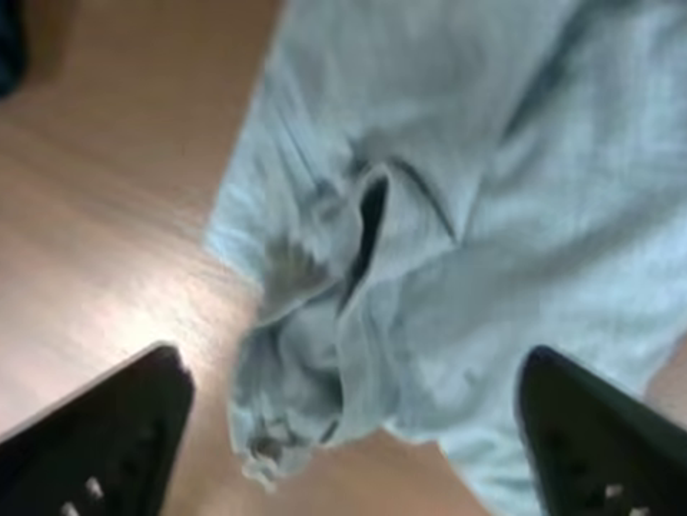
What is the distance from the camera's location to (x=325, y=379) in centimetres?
23.6

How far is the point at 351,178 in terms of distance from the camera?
0.715 ft

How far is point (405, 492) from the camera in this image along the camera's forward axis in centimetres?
25.4

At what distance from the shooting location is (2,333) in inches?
15.67

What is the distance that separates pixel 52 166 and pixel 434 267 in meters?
0.283

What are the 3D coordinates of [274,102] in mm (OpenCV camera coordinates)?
(-35, -79, 236)

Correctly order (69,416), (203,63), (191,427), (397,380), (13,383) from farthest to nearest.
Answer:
(13,383), (191,427), (203,63), (397,380), (69,416)

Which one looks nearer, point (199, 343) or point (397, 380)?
point (397, 380)

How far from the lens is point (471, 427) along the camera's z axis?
21.8 centimetres

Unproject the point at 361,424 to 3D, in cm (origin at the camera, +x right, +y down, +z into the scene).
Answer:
(0.9, 8.2, 22.9)

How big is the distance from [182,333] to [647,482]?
0.924ft

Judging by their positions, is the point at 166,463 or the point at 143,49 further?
the point at 143,49

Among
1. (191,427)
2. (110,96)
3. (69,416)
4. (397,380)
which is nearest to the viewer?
(69,416)

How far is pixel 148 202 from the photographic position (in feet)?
0.969

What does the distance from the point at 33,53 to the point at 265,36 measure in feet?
0.622

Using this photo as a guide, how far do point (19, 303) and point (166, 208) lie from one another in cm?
19.1

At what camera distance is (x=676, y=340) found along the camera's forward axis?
178 mm

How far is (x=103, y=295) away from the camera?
0.331 meters

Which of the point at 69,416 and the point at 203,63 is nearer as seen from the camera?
the point at 69,416

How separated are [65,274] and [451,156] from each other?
0.299 metres

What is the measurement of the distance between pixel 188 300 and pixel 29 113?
0.601 feet

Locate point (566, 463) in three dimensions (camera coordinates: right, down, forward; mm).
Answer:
(42, 38, 86)

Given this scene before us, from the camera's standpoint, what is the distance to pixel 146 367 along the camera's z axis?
8.6 centimetres
